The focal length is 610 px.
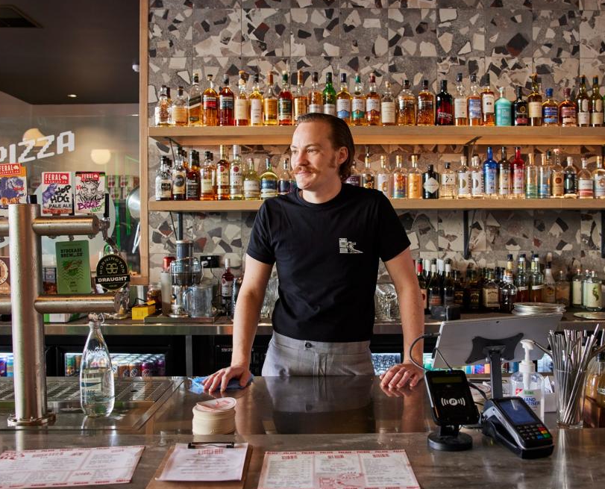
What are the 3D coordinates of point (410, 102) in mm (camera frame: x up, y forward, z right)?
(891, 3830, 680)

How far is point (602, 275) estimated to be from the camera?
13.4 ft

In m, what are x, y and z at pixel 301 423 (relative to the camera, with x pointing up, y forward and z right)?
(-0.43, 1.46, 0.00)

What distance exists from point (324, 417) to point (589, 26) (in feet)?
12.0

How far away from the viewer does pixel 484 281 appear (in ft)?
12.8

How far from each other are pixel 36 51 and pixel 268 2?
2878mm

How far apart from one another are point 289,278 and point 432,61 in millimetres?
2332

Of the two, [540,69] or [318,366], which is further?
[540,69]

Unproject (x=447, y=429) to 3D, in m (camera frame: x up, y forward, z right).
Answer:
(-0.39, 1.27, 0.30)

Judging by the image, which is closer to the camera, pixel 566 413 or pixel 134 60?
pixel 566 413

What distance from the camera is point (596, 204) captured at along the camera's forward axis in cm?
367

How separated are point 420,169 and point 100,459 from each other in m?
3.23

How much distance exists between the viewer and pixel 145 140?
13.3ft

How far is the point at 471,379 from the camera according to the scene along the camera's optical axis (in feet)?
6.18

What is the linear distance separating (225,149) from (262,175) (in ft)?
1.09

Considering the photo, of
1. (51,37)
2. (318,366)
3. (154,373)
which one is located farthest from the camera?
(51,37)

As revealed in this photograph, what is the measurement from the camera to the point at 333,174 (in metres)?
2.32

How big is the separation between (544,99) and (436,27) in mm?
853

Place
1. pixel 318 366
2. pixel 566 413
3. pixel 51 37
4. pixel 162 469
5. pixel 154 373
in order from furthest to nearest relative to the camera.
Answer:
pixel 51 37 → pixel 154 373 → pixel 318 366 → pixel 566 413 → pixel 162 469

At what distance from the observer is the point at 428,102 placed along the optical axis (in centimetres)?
386

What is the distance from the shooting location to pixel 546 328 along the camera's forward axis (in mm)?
1528

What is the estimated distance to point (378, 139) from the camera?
3880mm

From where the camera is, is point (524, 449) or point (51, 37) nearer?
point (524, 449)
